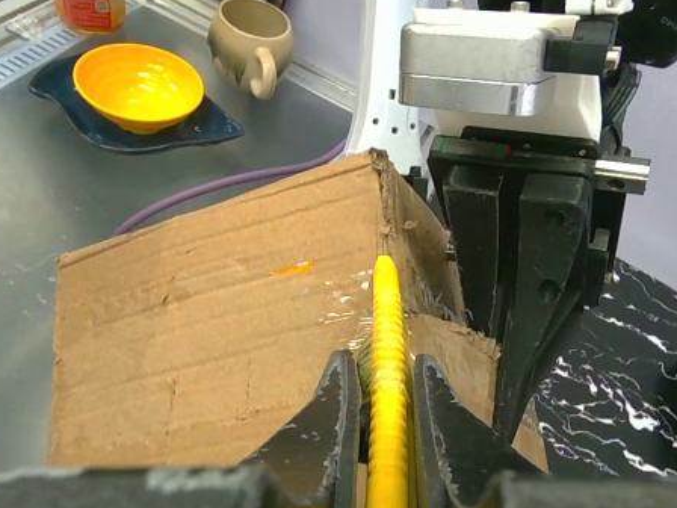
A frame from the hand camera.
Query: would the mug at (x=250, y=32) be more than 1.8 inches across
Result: yes
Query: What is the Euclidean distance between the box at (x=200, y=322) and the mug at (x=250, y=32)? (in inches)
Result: Close to 23.3 inches.
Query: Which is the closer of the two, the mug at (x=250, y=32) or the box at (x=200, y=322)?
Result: The box is closer to the camera.
